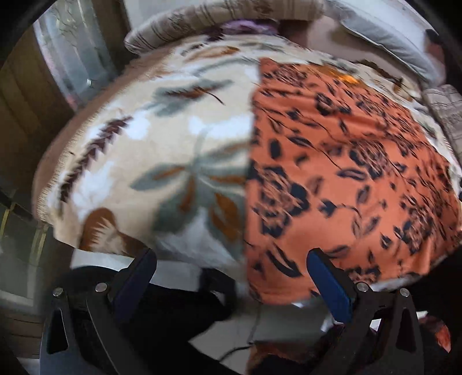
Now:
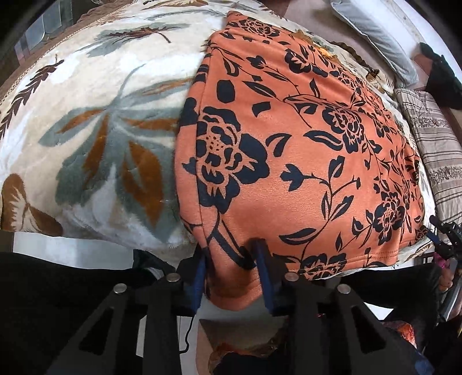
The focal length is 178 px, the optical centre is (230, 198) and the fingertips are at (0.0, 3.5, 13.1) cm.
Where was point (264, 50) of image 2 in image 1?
[299, 102]
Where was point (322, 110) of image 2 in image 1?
[348, 149]
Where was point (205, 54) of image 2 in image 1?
[254, 115]
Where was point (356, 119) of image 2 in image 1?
[379, 148]
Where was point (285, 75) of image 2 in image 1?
[318, 121]
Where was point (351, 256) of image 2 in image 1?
[384, 267]
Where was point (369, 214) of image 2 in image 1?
[397, 229]
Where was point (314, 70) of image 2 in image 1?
[340, 110]
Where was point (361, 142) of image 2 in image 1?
[385, 168]
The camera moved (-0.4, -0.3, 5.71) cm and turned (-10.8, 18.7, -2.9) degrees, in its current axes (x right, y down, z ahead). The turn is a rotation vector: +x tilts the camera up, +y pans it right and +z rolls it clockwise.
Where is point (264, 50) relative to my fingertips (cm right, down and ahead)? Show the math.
Same point in image 1: (299, 102)
Lens distortion: too large to triangulate
Depth by eye ~ 14.9 cm
Right of the camera ~ 4.0 cm
Down from the camera ~ -17.1 cm
From the fingertips = (right, down, depth) - fingertips = (4.0, -17.1, 14.9) - (0.0, 3.5, 13.1) = (4.0, -20.6, 1.8) cm
Between the fingers? no
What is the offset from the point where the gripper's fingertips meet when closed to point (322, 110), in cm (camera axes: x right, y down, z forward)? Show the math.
Same point in image 1: (348, 149)
Lens distortion: too large to triangulate
Depth by eye ~ 13.7 cm
Right of the camera ~ 8.8 cm
Down from the camera ~ -8.4 cm
From the fingertips = (right, down, depth) - fingertips = (8.8, -8.4, 13.7) - (0.0, 3.5, 13.1) = (8.8, -11.9, 0.6) cm
Between the fingers? no
